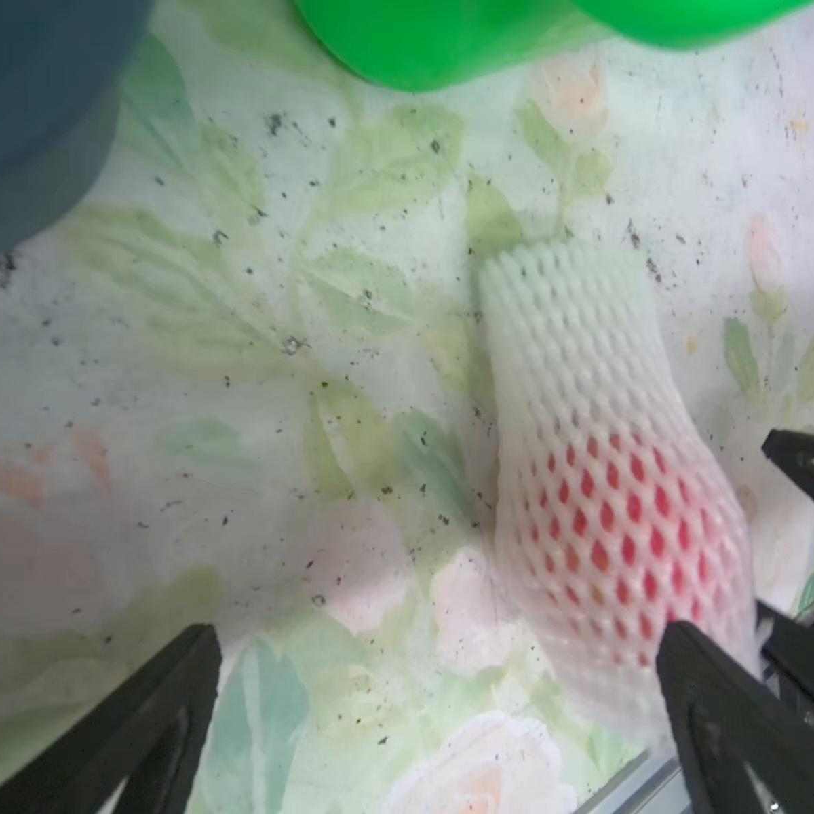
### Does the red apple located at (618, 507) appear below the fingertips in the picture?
no

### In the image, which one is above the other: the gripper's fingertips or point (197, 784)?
the gripper's fingertips

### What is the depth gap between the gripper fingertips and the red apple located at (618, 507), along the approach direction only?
0.043 metres

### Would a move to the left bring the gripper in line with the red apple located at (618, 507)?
no

